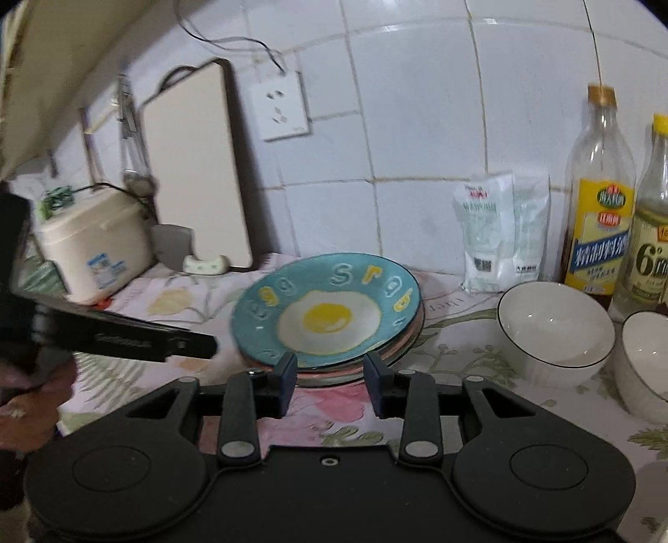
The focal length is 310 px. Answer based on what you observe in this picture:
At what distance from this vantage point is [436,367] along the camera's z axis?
0.276 m

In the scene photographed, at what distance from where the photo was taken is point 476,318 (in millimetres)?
318

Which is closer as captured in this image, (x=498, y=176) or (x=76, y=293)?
(x=498, y=176)

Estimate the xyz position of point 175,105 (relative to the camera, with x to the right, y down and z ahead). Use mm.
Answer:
(-276, -330, 441)

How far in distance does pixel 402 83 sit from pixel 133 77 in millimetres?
584

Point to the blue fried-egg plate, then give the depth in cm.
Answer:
(326, 313), 34.6 cm

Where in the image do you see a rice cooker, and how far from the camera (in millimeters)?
[92, 251], 492 millimeters

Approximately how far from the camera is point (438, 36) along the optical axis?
24.9cm

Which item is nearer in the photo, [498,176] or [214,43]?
[498,176]

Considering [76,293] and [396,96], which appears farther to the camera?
[76,293]

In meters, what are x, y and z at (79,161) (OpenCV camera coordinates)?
(-0.863, -0.443, 0.753)

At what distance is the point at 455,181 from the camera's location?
1.134ft

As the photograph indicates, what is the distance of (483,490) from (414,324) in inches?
9.44

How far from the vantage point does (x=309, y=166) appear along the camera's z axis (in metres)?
0.430

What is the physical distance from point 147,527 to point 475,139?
0.400 m

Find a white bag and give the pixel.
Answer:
(501, 234)

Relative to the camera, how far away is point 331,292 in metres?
0.381

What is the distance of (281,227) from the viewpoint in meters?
0.517

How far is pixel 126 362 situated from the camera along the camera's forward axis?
0.363m

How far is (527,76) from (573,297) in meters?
0.243
